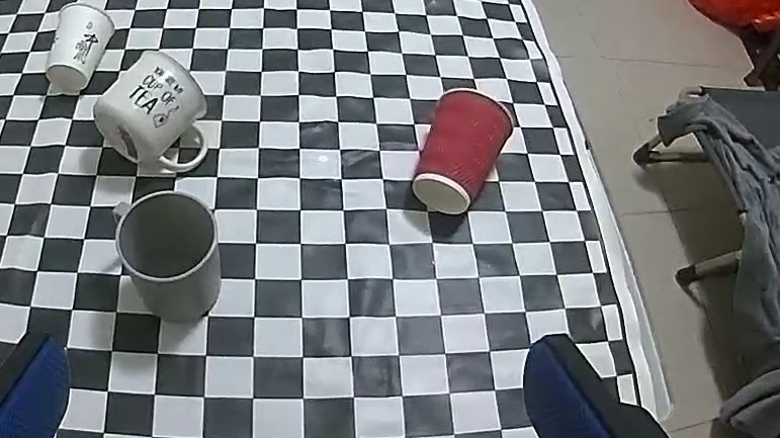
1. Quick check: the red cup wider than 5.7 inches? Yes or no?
no
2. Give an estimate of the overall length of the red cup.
~5 inches
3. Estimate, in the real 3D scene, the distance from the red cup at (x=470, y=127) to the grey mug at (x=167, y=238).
~13 inches
